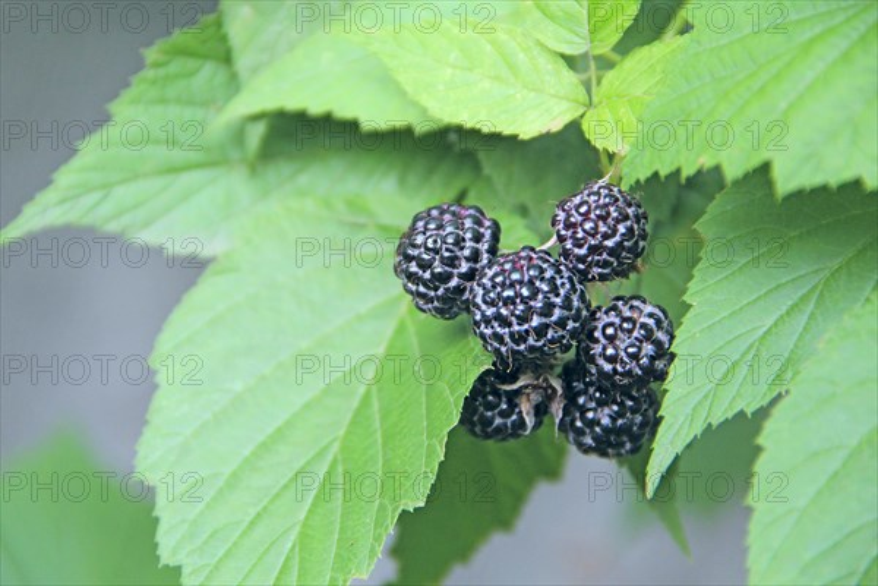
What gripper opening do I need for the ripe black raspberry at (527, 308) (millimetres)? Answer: Maybe 13 mm.
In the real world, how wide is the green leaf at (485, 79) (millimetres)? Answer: 12 mm wide.
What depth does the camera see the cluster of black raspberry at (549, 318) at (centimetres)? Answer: Estimated at 18.6 cm.
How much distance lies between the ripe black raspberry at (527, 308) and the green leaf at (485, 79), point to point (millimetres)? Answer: Estimated: 31 mm.
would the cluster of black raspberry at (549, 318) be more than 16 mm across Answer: yes
